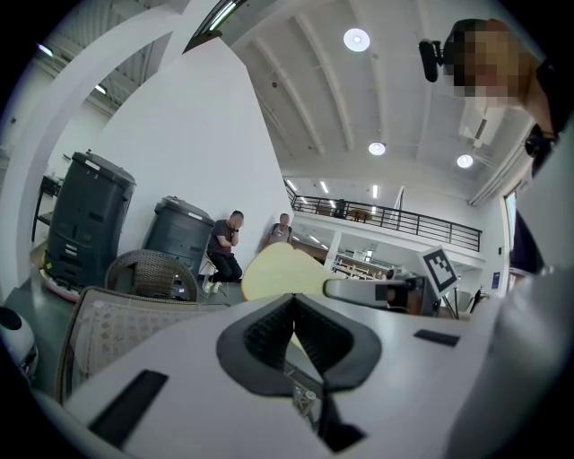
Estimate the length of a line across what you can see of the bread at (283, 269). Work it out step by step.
Real size ≈ 10.7 cm
Opposite edges: (244, 273), (323, 267)
Size in the image = √((323 - 244)² + (273 - 267)²) = 79 px
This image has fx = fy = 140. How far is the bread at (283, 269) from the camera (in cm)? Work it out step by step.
Depth = focal length × real size / size in the image = 140 × 10.7 / 79 = 19.0 cm
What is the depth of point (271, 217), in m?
3.065
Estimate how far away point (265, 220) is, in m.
2.924
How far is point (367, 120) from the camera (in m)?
3.895
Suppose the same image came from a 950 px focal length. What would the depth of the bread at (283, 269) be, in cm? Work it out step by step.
Depth = focal length × real size / size in the image = 950 × 10.7 / 79 = 128.7 cm
